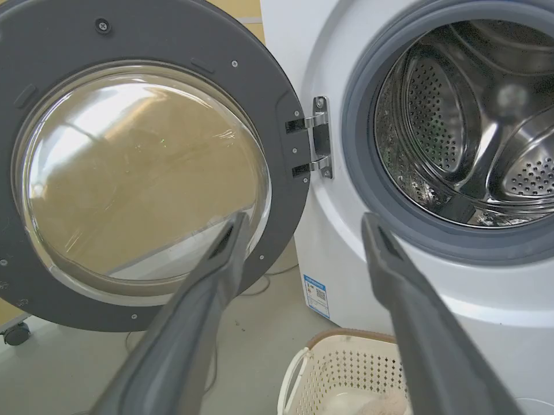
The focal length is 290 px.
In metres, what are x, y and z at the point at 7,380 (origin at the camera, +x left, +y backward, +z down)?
(0.673, -0.712, 0.432)

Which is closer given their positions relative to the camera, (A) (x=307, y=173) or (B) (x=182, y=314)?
(B) (x=182, y=314)

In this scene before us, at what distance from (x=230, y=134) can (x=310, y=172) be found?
0.523ft

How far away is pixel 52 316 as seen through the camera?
386 millimetres

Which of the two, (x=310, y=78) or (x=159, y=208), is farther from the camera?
(x=310, y=78)

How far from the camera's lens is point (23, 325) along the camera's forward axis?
84.8cm

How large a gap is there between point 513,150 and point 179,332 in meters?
0.755

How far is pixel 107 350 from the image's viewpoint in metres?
0.758

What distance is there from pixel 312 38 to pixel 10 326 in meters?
1.058

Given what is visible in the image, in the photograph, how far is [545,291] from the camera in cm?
31.1

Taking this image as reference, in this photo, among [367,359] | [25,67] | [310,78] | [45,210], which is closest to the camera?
[25,67]

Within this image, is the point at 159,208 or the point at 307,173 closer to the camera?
the point at 159,208

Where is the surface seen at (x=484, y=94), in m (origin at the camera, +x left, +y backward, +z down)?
(-0.452, -0.572, -0.247)

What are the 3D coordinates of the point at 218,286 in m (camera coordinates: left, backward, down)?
(0.016, -0.081, 0.022)

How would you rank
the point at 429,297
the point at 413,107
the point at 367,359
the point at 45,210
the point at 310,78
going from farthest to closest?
the point at 413,107 → the point at 367,359 → the point at 310,78 → the point at 45,210 → the point at 429,297

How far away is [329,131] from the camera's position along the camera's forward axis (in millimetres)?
457

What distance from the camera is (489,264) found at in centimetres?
35.1

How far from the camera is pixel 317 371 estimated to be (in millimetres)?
508

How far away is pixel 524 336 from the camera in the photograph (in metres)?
0.334

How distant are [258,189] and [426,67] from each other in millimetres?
556

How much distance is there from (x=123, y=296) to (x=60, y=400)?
0.513m

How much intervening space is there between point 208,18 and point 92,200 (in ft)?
0.831

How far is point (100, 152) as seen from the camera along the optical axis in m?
0.334
